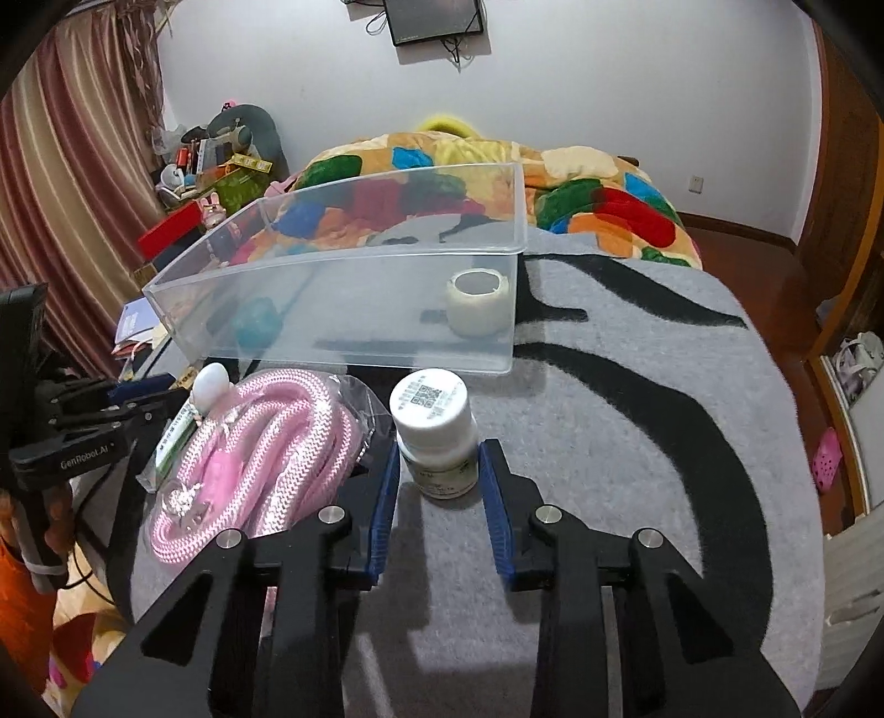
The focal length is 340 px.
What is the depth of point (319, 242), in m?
0.30
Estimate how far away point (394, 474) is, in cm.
10.2
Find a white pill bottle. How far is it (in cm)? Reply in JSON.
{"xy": [437, 432], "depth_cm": 9.9}
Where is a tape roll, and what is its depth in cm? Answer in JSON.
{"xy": [477, 295], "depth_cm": 13.9}
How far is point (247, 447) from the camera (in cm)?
13.7
